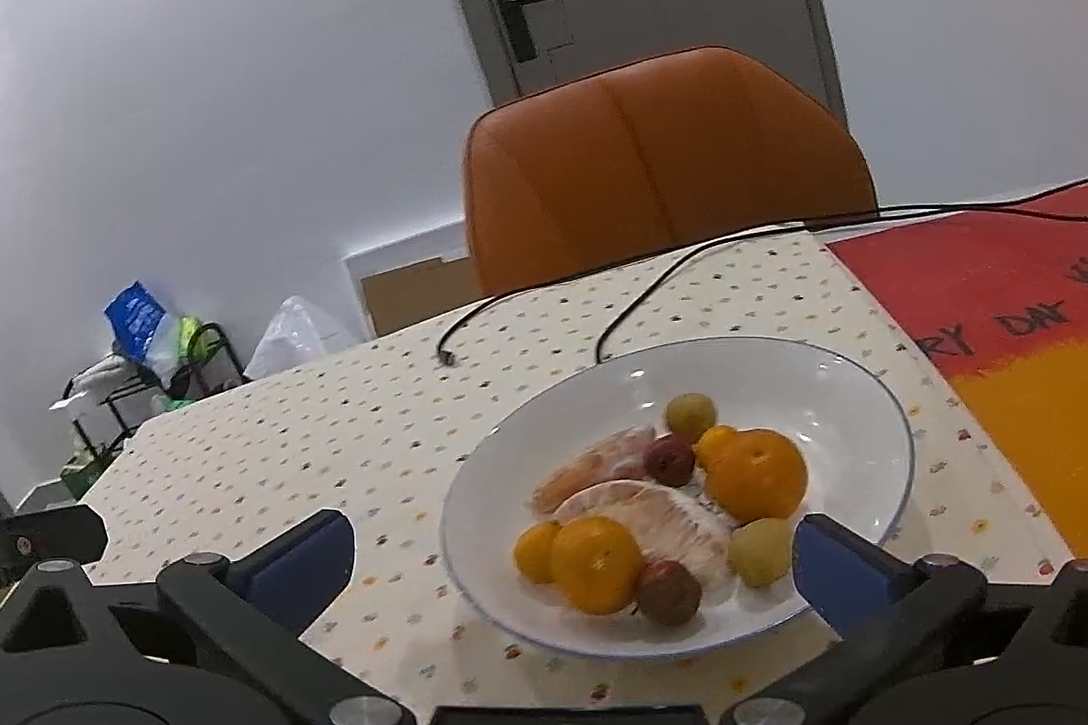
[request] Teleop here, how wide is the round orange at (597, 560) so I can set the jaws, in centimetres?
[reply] 3.6 cm, roughly.
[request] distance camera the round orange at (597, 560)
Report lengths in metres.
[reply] 0.252 m or so.
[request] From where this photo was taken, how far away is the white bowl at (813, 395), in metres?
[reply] It's roughly 0.316 m from the lens.
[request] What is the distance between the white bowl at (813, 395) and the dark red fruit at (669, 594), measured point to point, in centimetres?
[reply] About 13.0 cm.
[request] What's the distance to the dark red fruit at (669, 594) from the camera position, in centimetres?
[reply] Close to 24.0 cm.
